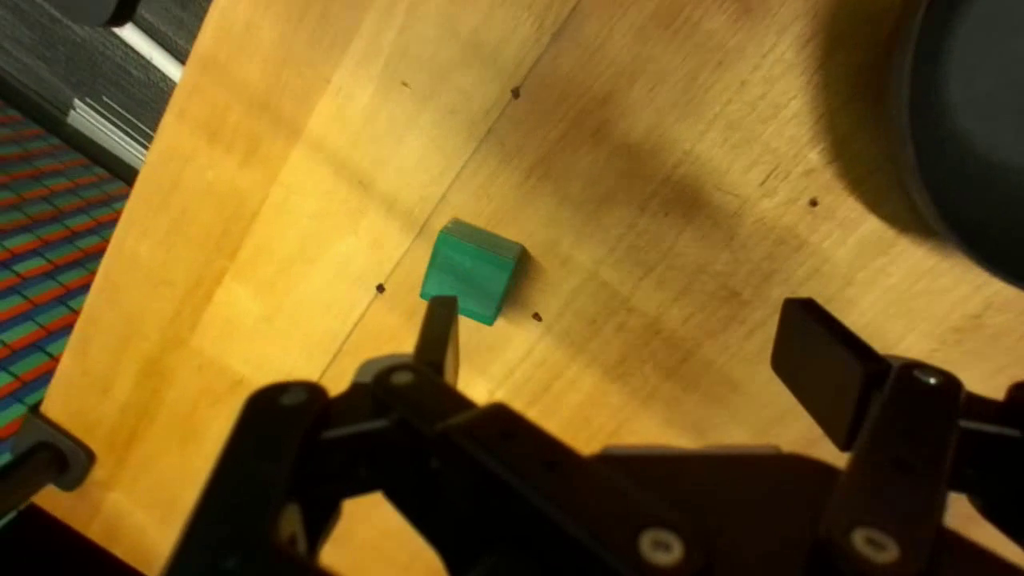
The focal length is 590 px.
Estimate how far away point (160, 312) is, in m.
0.36
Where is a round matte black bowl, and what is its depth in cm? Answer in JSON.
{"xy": [977, 120], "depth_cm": 24.1}
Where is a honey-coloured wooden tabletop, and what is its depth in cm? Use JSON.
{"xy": [311, 249], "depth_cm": 32.2}
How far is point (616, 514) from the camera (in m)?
0.07
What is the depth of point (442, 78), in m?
0.28
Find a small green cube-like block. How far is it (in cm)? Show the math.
Position in the image: (470, 272)
Edges: (430, 256), (513, 288)
Size in the image = sqrt((513 - 430)^2 + (288 - 256)^2) = 89 px
Physical size: about 4.2 cm
Distance = focal length * physical size / size in the image = 590 * 4.2 / 89 = 27.8 cm
